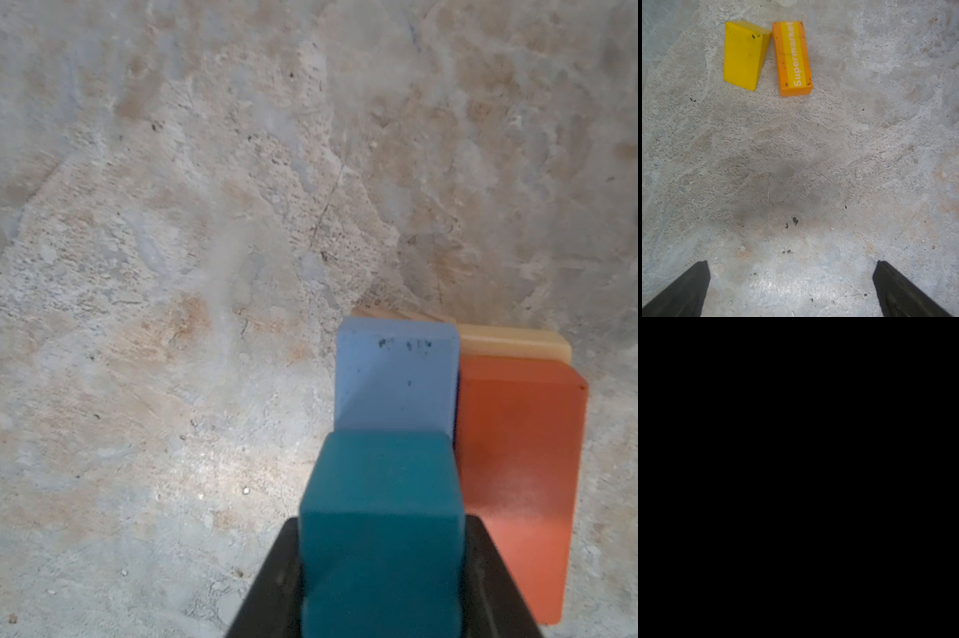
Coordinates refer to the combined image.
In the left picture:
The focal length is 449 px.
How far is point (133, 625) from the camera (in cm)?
15.6
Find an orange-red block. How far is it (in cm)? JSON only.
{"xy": [522, 480], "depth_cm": 10.7}
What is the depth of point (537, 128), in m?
0.123
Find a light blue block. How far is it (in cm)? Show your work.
Pixel: (396, 383)
Edge pixels: (335, 375), (456, 383)
Span in the image = sqrt((456 - 335)**2 + (383 - 375)**2) = 121 px
Actual span ~ 2.8 cm
Distance = focal length * actual span / span in the image = 449 * 2.8 / 121 = 10.4 cm
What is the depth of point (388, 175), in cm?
12.7
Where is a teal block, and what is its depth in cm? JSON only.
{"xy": [382, 521], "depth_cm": 7.8}
